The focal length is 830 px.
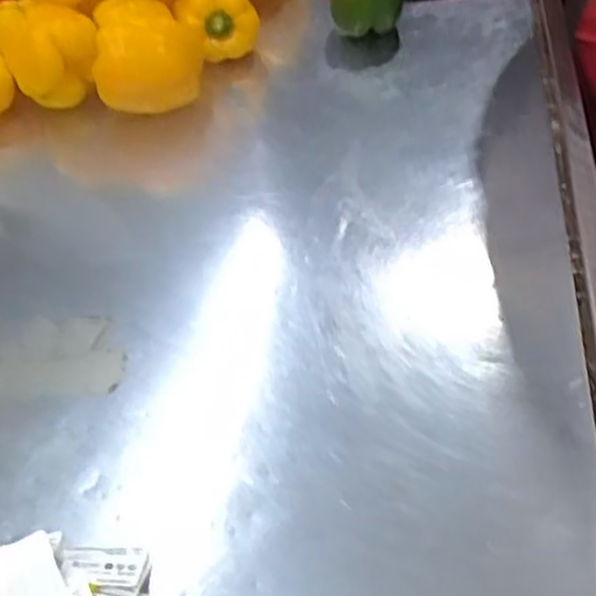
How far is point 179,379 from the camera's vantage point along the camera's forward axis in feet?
1.918

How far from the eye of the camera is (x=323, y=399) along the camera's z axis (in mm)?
560

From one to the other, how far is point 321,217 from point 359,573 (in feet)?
1.070

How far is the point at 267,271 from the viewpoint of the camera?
2.147ft

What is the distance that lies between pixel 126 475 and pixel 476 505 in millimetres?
219

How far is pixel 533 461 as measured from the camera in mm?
508

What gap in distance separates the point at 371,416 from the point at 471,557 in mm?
119

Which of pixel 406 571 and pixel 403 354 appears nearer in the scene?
pixel 406 571

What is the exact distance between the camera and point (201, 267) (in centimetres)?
67.0

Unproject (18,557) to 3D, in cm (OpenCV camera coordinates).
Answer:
(-15.6, 14.5, 45.7)

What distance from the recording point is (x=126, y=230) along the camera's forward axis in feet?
2.316

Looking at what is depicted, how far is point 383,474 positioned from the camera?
51.7cm

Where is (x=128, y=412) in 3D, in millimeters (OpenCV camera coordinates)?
(-116, 79, 562)

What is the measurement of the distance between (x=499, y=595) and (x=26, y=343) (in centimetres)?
37.8

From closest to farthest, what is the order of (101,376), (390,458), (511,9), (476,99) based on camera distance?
1. (390,458)
2. (101,376)
3. (476,99)
4. (511,9)

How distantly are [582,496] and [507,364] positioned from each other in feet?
0.340

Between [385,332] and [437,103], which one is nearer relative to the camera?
[385,332]

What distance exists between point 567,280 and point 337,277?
319 millimetres

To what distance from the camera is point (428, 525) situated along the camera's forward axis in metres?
0.485

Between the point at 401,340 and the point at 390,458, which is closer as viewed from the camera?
the point at 390,458

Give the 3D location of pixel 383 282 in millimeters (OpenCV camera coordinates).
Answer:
(67, -12, 646)

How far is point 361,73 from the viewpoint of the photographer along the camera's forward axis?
856 mm

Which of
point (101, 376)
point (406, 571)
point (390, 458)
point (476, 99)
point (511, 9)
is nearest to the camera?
point (406, 571)
